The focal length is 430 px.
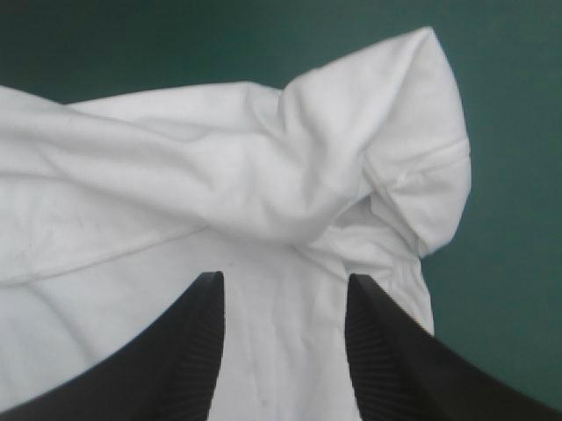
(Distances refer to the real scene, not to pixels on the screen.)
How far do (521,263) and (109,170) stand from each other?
0.277 meters

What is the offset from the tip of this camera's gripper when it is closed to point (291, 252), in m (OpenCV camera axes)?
(0.006, 0.010, 0.171)

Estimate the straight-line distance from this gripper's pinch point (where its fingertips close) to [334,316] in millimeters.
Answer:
167

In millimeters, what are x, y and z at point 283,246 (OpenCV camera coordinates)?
(2, 38, 293)

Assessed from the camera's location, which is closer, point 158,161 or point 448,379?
point 448,379

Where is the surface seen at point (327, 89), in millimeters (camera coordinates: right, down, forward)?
(30, -64, 275)

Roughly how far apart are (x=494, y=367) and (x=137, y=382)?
10.23 inches

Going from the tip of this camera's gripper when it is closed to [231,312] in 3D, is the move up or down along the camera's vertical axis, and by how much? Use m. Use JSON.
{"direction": "down", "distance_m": 0.051}

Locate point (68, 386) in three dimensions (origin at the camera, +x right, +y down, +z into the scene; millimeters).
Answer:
(-33, 31, 68)

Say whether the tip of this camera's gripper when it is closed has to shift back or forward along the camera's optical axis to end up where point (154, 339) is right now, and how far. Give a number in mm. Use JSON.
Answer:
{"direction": "back", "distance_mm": 39}

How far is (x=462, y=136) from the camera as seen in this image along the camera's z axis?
0.270 metres

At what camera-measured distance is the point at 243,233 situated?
293 mm

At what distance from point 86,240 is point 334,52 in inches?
8.82

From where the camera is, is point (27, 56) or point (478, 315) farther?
point (27, 56)

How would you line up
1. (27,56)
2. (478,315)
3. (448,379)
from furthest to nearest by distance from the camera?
1. (27,56)
2. (478,315)
3. (448,379)

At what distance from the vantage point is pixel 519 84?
0.904ft

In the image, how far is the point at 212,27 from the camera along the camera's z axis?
0.319m

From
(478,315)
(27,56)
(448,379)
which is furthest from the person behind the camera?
(27,56)

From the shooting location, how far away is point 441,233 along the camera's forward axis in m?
0.274

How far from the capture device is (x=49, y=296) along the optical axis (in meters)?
0.321

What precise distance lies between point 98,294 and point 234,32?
0.213 m

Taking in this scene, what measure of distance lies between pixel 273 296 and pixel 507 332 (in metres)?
0.145

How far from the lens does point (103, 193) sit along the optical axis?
0.322 meters

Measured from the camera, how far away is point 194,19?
0.322 m

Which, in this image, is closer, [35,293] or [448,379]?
[448,379]

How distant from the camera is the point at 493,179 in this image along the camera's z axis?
10.77 inches

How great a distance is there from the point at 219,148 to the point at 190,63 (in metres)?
0.075
